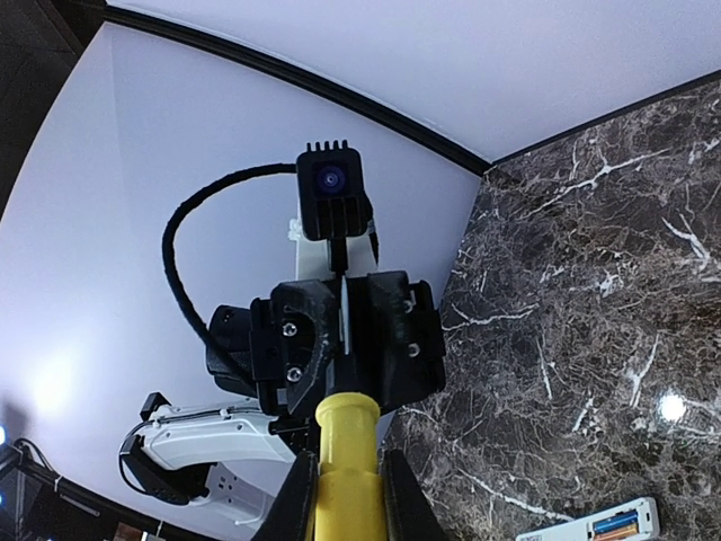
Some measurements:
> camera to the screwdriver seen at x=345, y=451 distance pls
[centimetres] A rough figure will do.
about 9 centimetres
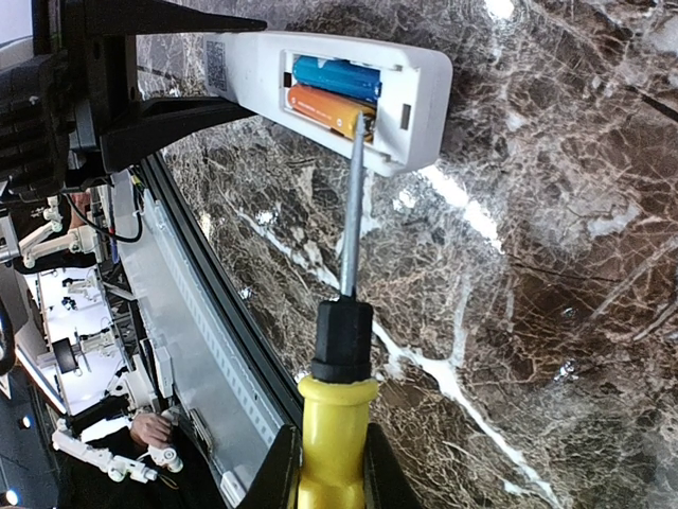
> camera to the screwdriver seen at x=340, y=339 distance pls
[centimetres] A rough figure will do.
about 8 centimetres
